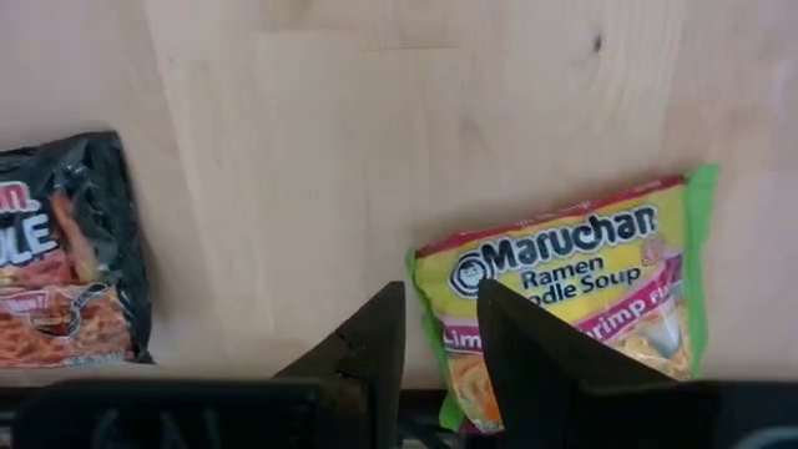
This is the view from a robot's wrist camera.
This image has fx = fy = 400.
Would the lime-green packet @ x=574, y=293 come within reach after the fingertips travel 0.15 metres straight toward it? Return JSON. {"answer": true}
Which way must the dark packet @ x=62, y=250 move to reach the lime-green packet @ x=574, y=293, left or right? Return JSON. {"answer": "right"}
